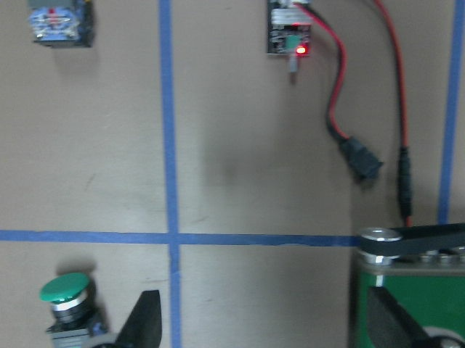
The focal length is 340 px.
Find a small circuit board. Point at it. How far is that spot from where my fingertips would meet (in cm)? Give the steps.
Where the fingertips would meet: at (260, 295), depth ≈ 16.0 cm
Small circuit board: at (288, 22), depth ≈ 25.4 cm
Forward = object depth - fingertip depth = 25.4 - 16.0 = 9.4 cm
Right of the fingertips ≈ 2.8 cm
Down from the fingertips ≈ -17.3 cm
Straight-line distance = √(forward² + right² + down²) = √(9.4² + 2.8² + (-17.3)²) = 19.9 cm
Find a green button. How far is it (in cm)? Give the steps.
Pixel: (65, 288)
Opposite edges: (58, 277), (70, 300)
Size in the image = √((70 - 58)² + (300 - 277)²) = 26 px
Physical size ≈ 2.3 cm
Depth = focal length × physical size / size in the image = 340 × 2.3 / 26 = 30.1 cm
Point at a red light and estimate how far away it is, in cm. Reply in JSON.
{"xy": [301, 50], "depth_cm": 25.8}
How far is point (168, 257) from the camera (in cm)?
28.4
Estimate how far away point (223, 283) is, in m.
0.289
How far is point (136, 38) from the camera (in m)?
0.255
